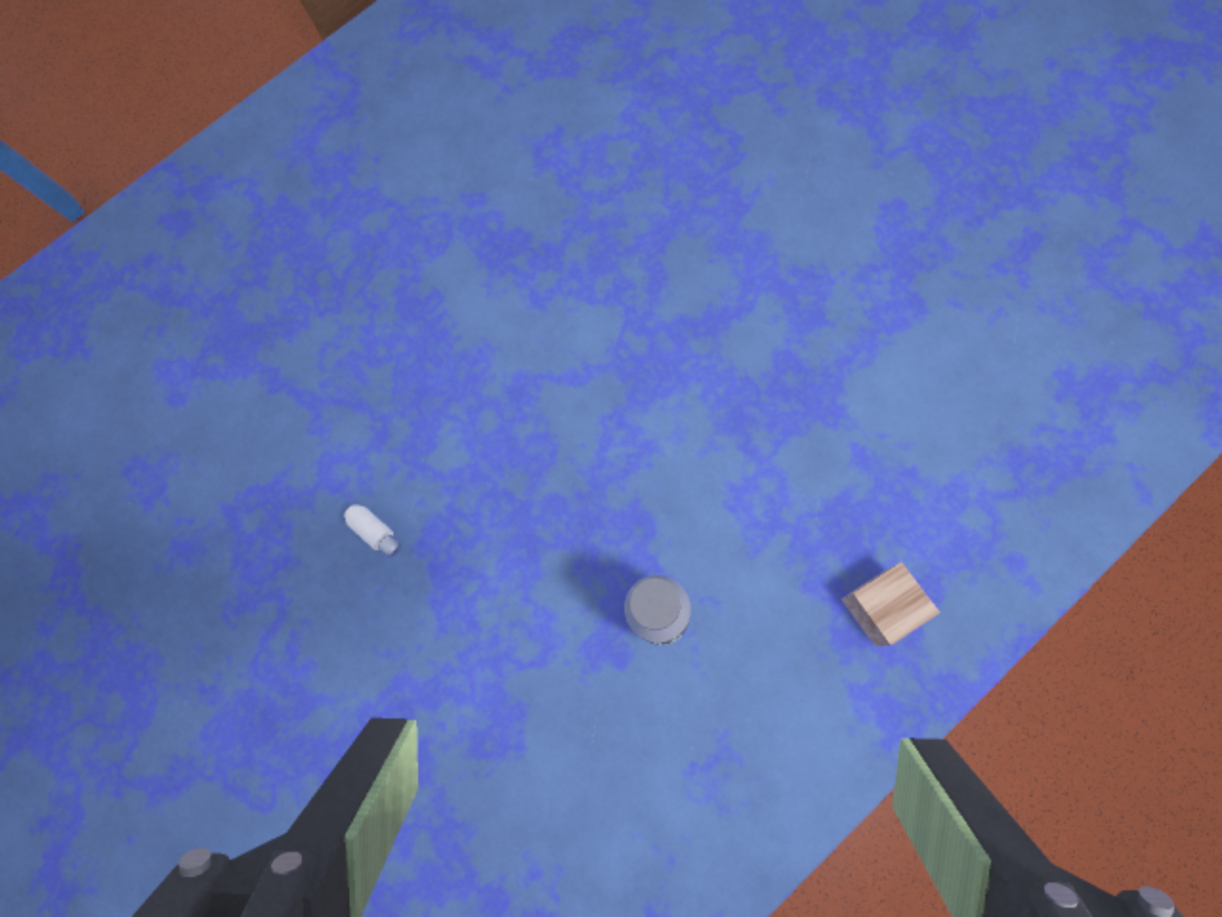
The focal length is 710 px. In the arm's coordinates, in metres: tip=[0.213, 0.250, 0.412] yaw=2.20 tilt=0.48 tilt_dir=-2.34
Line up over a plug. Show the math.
Plug: pixel (373, 530)
Going straight down, the gripper lands at: (674, 696)
Offset right in the image ≈ -0.234 m
Offset up in the image ≈ 0.116 m
Image right, in the arm's axes = (cos(yaw), sin(yaw)) = (cos(2.20), sin(2.20)) = (-0.589, 0.808)
Image up, in the arm's axes = (-sin(yaw), cos(yaw)) = (-0.808, -0.589)
Move = offset right × image right + offset up × image up = -0.234 × (-0.589, 0.808) + 0.116 × (-0.808, -0.589) = (0.044, -0.257) m
New position = tip + move = (0.213, 0.250) + (0.044, -0.257) = (0.257, -0.007) m
Length of the move = √(0.044² + (-0.257)²) = 0.261 m
Lined up before the move (within 0.02 m)? 0.261 ≥ 0.02, so no
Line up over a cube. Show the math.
Cube: pixel (890, 606)
Going straight down, the gripper lands at: (674, 696)
Offset right in the image ≈ 0.146 m
Offset up in the image ≈ 0.064 m
Image right, in the arm's axes = (cos(yaw), sin(yaw)) = (cos(2.20), sin(2.20)) = (-0.589, 0.808)
Image up, in the arm's axes = (-sin(yaw), cos(yaw)) = (-0.808, -0.589)
Move = offset right × image right + offset up × image up = 0.146 × (-0.589, 0.808) + 0.064 × (-0.808, -0.589) = (-0.138, 0.080) m
New position = tip + move = (0.213, 0.250) + (-0.138, 0.080) = (0.075, 0.330) m
Length of the move = √((-0.138)² + 0.080²) = 0.160 m
Lined up before the move (within 0.02 m)? 0.160 ≥ 0.02, so no
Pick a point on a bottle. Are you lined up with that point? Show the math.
Bottle: pixel (657, 610)
Going straight down, the gripper lands at: (674, 696)
Offset right in the image ≈ -0.008 m
Offset up in the image ≈ 0.053 m
Image right, in the arm's axes = (cos(yaw), sin(yaw)) = (cos(2.20), sin(2.20)) = (-0.589, 0.808)
Image up, in the arm's axes = (-sin(yaw), cos(yaw)) = (-0.808, -0.589)
Move = offset right × image right + offset up × image up = -0.008 × (-0.589, 0.808) + 0.053 × (-0.808, -0.589) = (-0.038, -0.038) m
New position = tip + move = (0.213, 0.250) + (-0.038, -0.038) = (0.175, 0.212) m
Length of the move = √((-0.038)² + (-0.038)²) = 0.054 m
Lined up (within 0.02 m)? 0.054 ≥ 0.02, so no
